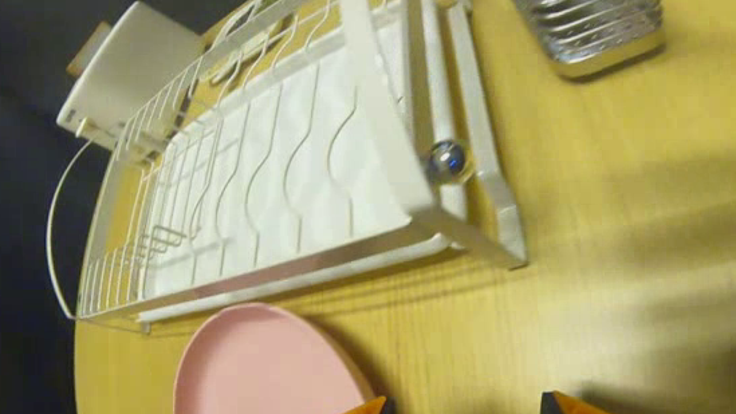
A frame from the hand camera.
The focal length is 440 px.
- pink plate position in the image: (x=258, y=387)
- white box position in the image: (x=130, y=66)
